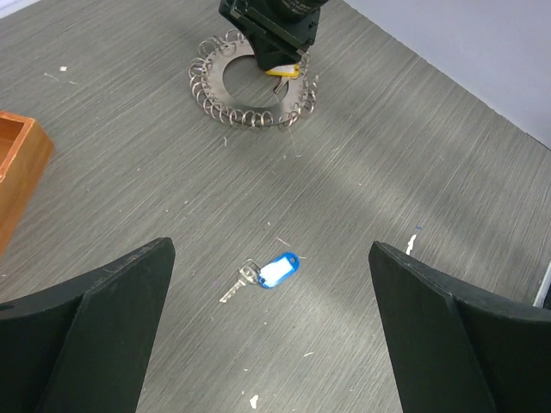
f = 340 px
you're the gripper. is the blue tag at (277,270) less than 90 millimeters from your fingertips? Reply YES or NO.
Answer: NO
